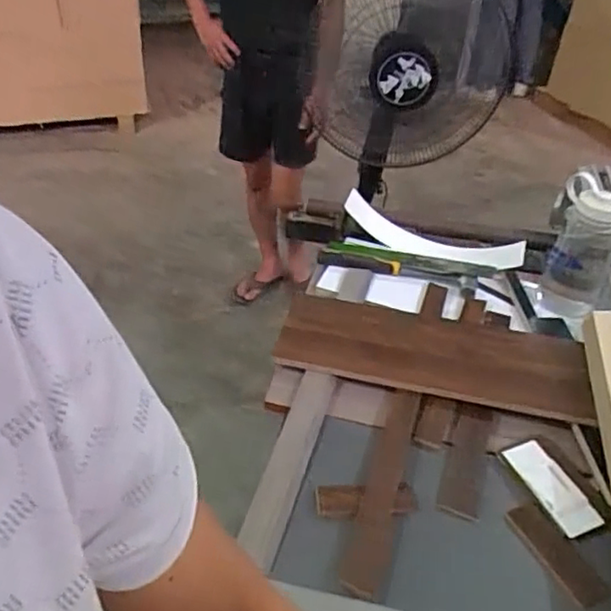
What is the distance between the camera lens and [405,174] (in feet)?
8.537

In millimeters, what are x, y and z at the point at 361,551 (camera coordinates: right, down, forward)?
(61, 271, 691)

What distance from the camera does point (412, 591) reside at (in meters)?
0.658

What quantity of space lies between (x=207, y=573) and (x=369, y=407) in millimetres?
547

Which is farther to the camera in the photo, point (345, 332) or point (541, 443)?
point (345, 332)

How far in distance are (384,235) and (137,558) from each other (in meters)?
0.949

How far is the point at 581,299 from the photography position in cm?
101.8

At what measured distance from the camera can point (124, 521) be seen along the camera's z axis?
0.883ft

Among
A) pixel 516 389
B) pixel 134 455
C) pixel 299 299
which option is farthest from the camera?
pixel 299 299

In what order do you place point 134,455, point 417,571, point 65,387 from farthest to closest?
1. point 417,571
2. point 134,455
3. point 65,387

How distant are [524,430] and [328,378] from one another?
26.7cm

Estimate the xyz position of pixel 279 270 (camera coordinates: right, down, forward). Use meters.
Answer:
(-0.102, -0.140, 2.414)

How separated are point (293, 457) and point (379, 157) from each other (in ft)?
2.763

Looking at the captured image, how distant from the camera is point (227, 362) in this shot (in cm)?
227.0

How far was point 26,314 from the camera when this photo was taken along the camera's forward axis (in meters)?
0.221

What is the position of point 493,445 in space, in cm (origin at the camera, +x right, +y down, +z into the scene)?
(24.1, 18.0, 80.5)

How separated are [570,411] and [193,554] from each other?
2.105 ft

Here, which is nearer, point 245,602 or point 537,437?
point 245,602

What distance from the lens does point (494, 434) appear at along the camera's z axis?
0.818m

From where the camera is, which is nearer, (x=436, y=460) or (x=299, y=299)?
(x=436, y=460)

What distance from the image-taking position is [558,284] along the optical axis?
3.460 ft

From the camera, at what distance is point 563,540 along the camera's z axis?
706mm

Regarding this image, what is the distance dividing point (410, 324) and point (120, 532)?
736 mm
